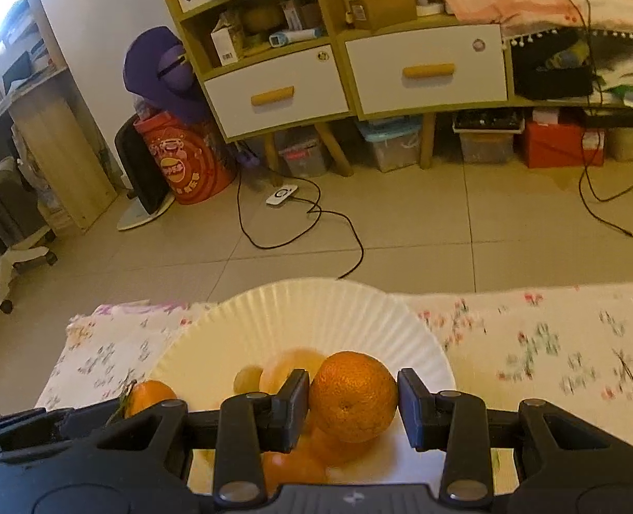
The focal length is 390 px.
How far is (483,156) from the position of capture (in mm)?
941

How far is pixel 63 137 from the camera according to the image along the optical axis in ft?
4.534

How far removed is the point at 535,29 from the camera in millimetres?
643

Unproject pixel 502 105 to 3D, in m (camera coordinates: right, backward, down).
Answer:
(0.436, -0.804, -0.377)

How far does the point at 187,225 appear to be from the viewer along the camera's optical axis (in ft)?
3.909

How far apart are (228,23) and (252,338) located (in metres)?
0.924

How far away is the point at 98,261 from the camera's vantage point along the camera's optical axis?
126.4cm

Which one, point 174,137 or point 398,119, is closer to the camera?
point 398,119

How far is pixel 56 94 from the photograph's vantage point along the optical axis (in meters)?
1.316

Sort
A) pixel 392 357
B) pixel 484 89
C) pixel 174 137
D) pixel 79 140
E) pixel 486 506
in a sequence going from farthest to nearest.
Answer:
pixel 79 140 → pixel 174 137 → pixel 484 89 → pixel 392 357 → pixel 486 506

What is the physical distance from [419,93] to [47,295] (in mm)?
1469

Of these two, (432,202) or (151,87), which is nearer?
(432,202)

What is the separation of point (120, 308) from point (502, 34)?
34.74 inches

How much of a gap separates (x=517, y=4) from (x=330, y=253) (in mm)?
728

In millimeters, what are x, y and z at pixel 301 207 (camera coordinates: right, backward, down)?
(-41, -1041, -134)

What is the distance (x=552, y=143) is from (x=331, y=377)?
0.959 metres

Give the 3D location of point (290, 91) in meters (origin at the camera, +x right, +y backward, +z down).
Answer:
(-0.071, -0.910, -0.416)

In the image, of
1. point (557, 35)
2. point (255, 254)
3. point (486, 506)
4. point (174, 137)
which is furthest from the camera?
point (174, 137)

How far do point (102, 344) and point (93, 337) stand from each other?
0.023 m

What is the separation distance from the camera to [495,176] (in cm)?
90.7

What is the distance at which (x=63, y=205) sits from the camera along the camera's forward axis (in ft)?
4.647

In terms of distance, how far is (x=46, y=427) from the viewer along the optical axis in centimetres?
17.5

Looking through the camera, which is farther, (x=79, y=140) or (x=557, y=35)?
(x=79, y=140)
